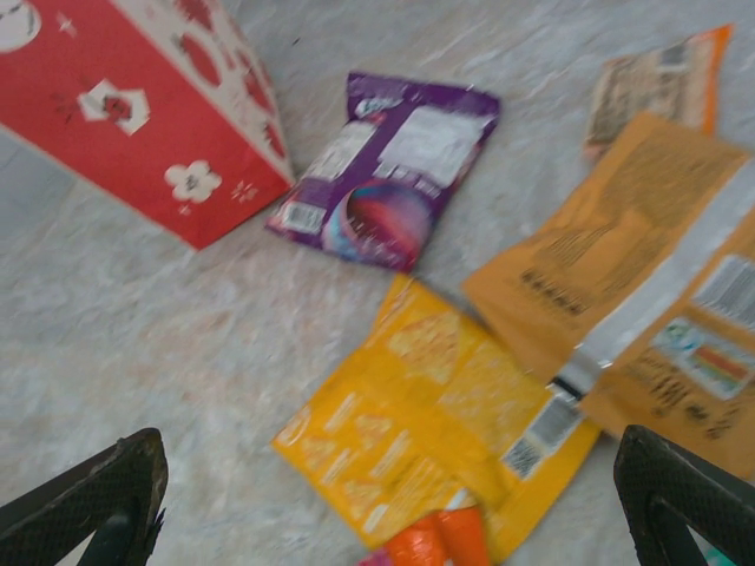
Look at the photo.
[request] Which side of the gripper, from the camera's view, would an incorrect description put the orange packet near 673,81 on, right or left?
[reply] left
[request] Would you disagree or agree with calling it a mistake to say the orange packet near 673,81 is left of the gripper from the camera's view?
[reply] agree
[request] If tape were laid horizontally from the left edge of the picture, which would it reach using less tape, the yellow packet near 488,433 or the purple packet near 371,199?
[reply] the purple packet
[request] If the image's left-right axis were reversed, which side of the yellow packet near 488,433 would the purple packet near 371,199 be on: right or left?
[reply] right
